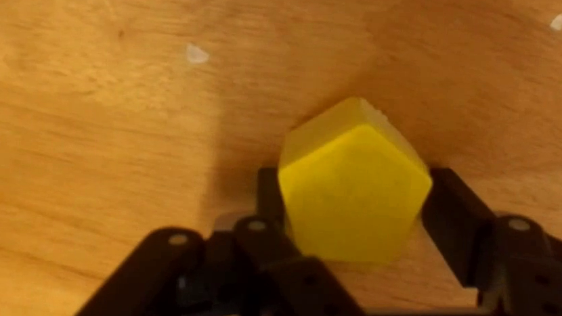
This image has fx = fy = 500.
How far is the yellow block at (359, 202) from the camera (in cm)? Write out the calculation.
Actual size: about 4.8 cm
Edges: (311, 120), (392, 258)
Size in pixels = sqrt((392 - 311)^2 + (258 - 120)^2) = 160 px
Distance from the camera = focal length * actual size / size in pixels = 500 * 4.8 / 160 = 15.0 cm
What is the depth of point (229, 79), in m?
0.161
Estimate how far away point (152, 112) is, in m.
0.166
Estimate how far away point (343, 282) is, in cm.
18.0
